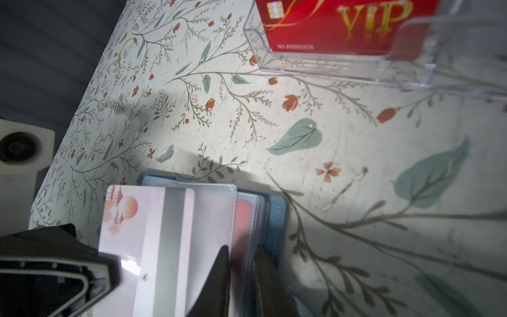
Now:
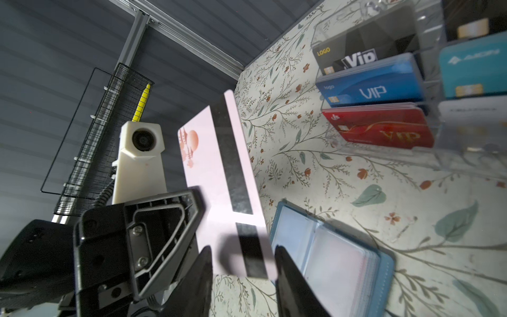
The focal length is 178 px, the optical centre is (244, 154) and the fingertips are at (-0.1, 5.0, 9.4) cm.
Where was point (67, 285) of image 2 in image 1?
out of view
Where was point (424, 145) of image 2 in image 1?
[405, 38]
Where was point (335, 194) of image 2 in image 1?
[245, 136]
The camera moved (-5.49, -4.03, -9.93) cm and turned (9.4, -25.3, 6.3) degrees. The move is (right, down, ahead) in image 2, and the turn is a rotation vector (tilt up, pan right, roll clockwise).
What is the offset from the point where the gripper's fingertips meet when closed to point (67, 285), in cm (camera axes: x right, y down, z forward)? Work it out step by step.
Same point in image 1: out of view, so can't triangulate
Depth ≈ 15.7 cm
Right of the camera ≈ -15.7 cm
Down from the camera ≈ 10.9 cm
From the fingertips = (right, down, depth) - fingertips = (-15.7, 10.9, 15.7) - (-0.1, 5.0, 9.4) = (-15.6, 5.9, 6.3) cm
Is that point where the fingertips would close? no
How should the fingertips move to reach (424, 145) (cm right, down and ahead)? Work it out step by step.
Same point in image 1: (405, 38)
Lens distortion: small
Without the rotation = (405, 38) rotated by (-9.4, 25.3, -6.3) degrees = (581, -24)
Disparity in y = -24 - 145 = -169 px
Pixels from centre = -24 - 154 = -178 px
Depth = (focal length * move down - pixels from centre * move ahead) / disparity = (178 * (-4.03) - (-178) * (-9.93)) / (-169) = (-717.34 - 1767.54) / (-169) = -2484.88 / (-169) = 14.7 cm
Right of the camera = (x - centre x) * depth / focal length = (424 - 244) * 14.7 / 178 = 14.9 cm
Down from the camera = (y - centre y) * depth / focal length = (145 - 154) * 14.7 / 178 = -0.7 cm
From the fingertips = (right, down, depth) - fingertips = (14.9, -0.7, 14.7) - (-0.1, 5.0, 9.4) = (15.0, -5.7, 5.3) cm
Is that point where the fingertips would close? no
